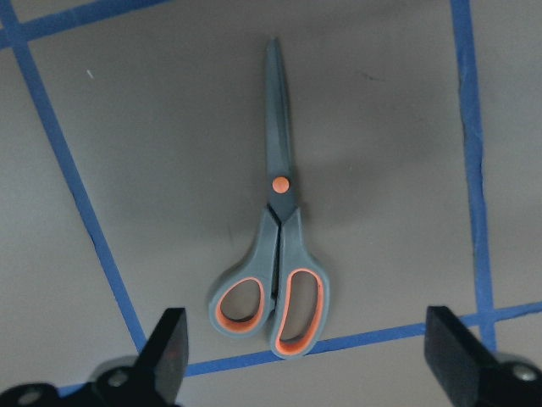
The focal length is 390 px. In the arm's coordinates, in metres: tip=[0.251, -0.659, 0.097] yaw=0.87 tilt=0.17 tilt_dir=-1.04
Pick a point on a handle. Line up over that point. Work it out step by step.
Handle: at (296, 260)
Where the gripper would land: (301, 255)
Gap right in the image ≈ -0.002 m
Gap up in the image ≈ -0.003 m
Image right, in the arm's axes = (cos(yaw), sin(yaw)) = (cos(0.87), sin(0.87)) = (0.645, 0.764)
Image up, in the arm's axes = (-sin(yaw), cos(yaw)) = (-0.764, 0.645)
Move = gap right · image right + gap up · image up = -0.002 · (0.645, 0.764) + (-0.003) · (-0.764, 0.645) = (0.001, -0.003) m
Goal = tip + move = (0.251, -0.659) + (0.001, -0.003) = (0.252, -0.662) m
Distance to move = √(0.001² + (-0.003)²) = 0.003 m
Lined up before moving (within 0.02 m)? 0.003 < 0.02, so yes
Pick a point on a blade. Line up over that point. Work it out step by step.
Blade: at (277, 116)
Where the gripper would land: (301, 255)
Gap right in the image ≈ -0.015 m
Gap up in the image ≈ 0.087 m
Image right, in the arm's axes = (cos(yaw), sin(yaw)) = (cos(0.87), sin(0.87)) = (0.645, 0.764)
Image up, in the arm's axes = (-sin(yaw), cos(yaw)) = (-0.764, 0.645)
Move = gap right · image right + gap up · image up = -0.015 · (0.645, 0.764) + 0.087 · (-0.764, 0.645) = (-0.076, 0.045) m
Goal = tip + move = (0.251, -0.659) + (-0.076, 0.045) = (0.175, -0.614) m
Distance to move = √((-0.076)² + 0.045²) = 0.088 m
Lined up before moving (within 0.02 m)? 0.088 ≥ 0.02, so no
